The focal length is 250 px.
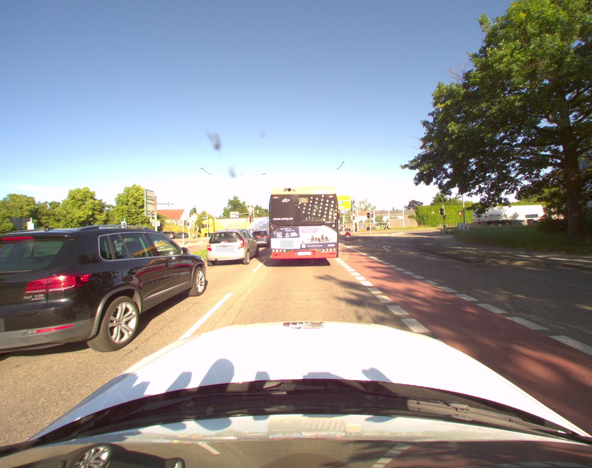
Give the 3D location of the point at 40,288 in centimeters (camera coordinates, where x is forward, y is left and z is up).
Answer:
(279, 277, -58)

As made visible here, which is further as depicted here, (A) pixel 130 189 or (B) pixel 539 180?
(A) pixel 130 189

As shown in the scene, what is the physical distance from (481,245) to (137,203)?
211 ft

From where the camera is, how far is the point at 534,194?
15510 millimetres

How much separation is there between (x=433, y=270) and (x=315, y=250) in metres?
4.10

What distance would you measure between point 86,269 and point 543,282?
9.68 metres

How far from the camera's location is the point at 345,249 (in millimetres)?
16669

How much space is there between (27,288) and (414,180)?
51.3 ft

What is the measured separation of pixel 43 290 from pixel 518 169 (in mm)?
16191

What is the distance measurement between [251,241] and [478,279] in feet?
28.5

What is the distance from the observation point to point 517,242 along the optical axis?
12852 mm

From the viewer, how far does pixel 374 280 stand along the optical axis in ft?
23.2

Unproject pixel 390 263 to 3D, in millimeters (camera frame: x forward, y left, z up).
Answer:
(10035, -3810, -1172)

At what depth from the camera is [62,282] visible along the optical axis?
2.92 metres

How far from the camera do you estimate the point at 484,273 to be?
786cm

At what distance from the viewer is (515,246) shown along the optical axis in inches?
505

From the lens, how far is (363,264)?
9876 millimetres

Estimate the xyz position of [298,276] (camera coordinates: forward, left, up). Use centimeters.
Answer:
(785, -8, -129)

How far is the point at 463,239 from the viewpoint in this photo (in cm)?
1858

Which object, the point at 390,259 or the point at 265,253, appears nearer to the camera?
the point at 390,259

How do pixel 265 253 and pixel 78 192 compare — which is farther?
pixel 78 192

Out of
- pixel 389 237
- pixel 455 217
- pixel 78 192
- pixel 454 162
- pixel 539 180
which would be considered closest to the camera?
pixel 454 162

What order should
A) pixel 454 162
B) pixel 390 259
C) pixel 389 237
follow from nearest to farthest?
1. pixel 390 259
2. pixel 454 162
3. pixel 389 237
